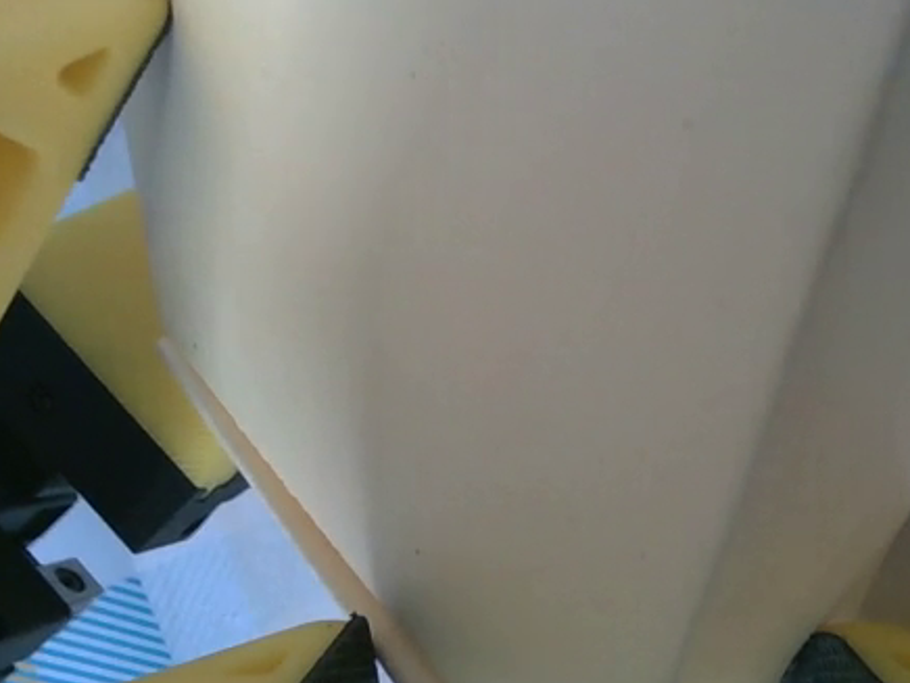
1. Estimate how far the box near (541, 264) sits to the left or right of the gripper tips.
left by 0.4 centimetres
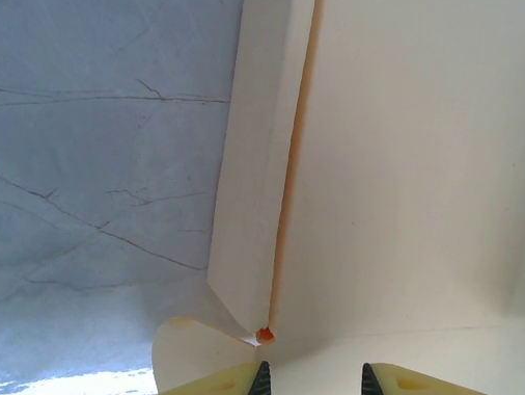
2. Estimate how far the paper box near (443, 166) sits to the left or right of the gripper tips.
right by 3.8 centimetres
